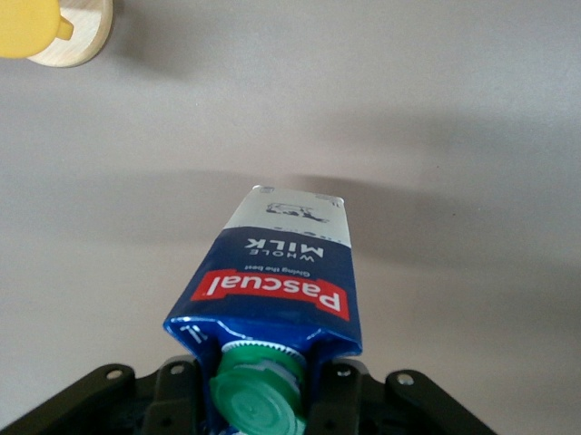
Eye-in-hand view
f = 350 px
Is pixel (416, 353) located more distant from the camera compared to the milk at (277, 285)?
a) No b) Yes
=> b) Yes
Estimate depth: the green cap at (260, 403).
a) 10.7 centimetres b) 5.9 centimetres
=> a) 10.7 centimetres
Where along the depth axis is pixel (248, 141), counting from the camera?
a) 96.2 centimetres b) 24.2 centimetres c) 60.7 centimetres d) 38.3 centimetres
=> d) 38.3 centimetres
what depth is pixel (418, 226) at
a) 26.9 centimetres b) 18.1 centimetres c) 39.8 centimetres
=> c) 39.8 centimetres
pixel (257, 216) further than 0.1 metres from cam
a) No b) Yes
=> b) Yes
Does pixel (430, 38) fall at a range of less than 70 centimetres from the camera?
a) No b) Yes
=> b) Yes
